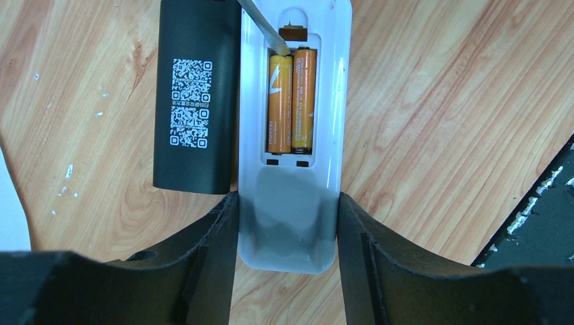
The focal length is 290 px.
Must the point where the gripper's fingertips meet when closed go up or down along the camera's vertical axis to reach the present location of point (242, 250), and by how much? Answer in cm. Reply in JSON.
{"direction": "down", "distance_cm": 2.3}

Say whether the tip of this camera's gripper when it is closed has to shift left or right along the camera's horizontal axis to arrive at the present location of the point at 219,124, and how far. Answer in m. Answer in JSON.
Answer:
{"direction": "left", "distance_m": 0.033}

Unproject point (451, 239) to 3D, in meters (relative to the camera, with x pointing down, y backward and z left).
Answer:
(0.038, -0.149, -0.082)

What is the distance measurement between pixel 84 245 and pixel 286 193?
127 millimetres

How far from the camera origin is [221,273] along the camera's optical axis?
0.10 metres

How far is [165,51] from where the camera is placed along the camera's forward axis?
0.14 meters

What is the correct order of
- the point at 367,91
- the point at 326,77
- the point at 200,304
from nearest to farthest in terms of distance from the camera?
the point at 200,304 → the point at 326,77 → the point at 367,91

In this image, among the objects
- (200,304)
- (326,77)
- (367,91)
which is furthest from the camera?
(367,91)

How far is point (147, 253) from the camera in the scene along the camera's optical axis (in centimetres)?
7.5

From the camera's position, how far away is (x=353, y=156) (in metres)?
0.15

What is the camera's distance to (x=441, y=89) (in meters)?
0.14

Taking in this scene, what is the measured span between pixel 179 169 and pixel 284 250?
6.3cm

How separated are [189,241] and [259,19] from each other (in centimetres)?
8.3

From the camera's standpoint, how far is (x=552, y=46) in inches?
5.30

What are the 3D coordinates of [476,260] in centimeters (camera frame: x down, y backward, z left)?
(4.9, -15.0, -9.5)

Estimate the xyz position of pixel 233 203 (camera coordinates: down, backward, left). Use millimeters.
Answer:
(17, -127, 25)

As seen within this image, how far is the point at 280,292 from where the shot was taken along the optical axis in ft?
0.53

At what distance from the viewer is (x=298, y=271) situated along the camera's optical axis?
0.14m

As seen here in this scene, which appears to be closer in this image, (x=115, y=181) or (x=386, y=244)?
(x=386, y=244)

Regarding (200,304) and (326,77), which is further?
(326,77)

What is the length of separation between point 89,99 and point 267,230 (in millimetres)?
120

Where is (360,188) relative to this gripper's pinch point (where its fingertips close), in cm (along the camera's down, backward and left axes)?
(-0.5, -0.1, -3.6)

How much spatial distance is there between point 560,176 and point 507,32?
7.4cm

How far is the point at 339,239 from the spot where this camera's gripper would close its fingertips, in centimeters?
3.3

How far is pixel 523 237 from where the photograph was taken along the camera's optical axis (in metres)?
0.14

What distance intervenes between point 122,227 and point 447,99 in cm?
18.5

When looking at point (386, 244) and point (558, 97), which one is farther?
point (558, 97)
